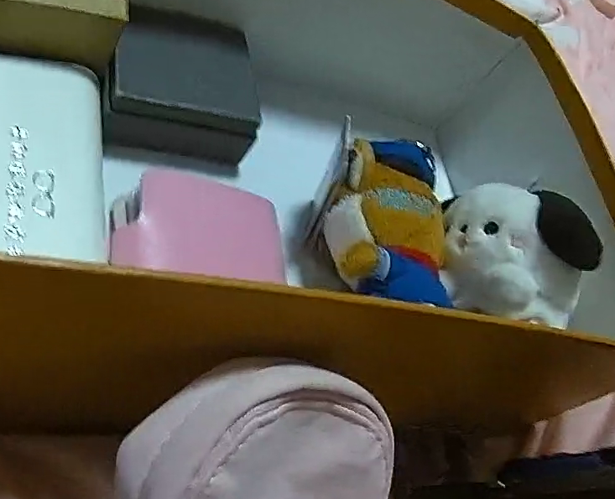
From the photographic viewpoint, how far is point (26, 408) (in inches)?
6.42

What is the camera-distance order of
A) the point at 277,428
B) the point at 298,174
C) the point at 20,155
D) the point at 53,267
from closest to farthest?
the point at 53,267 < the point at 277,428 < the point at 20,155 < the point at 298,174

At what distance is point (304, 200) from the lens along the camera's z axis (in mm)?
312

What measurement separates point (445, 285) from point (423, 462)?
83 millimetres

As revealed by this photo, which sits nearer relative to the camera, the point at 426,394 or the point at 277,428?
the point at 277,428

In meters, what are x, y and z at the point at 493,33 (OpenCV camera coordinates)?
(0.113, -0.131, 0.346)

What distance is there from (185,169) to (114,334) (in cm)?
15.8

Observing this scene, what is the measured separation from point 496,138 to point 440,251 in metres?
0.127

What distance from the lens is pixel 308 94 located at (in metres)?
0.365

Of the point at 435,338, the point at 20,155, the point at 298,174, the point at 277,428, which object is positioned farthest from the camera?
the point at 298,174

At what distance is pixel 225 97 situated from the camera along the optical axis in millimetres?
283

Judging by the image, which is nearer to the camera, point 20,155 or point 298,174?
point 20,155

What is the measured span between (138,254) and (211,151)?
79 mm

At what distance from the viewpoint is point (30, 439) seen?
0.178m

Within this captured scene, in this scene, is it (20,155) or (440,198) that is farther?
(440,198)

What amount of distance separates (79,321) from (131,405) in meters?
0.055

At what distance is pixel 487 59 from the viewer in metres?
0.364

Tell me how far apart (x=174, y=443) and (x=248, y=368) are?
1.01 inches

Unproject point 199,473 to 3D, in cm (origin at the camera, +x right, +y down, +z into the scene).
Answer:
(-2.2, 4.6, 12.0)

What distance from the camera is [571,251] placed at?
27.4 cm

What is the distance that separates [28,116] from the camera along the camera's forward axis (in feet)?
0.742

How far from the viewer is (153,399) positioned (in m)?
0.174

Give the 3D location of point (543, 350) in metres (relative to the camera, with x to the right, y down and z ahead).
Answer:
(0.081, 0.030, 0.199)
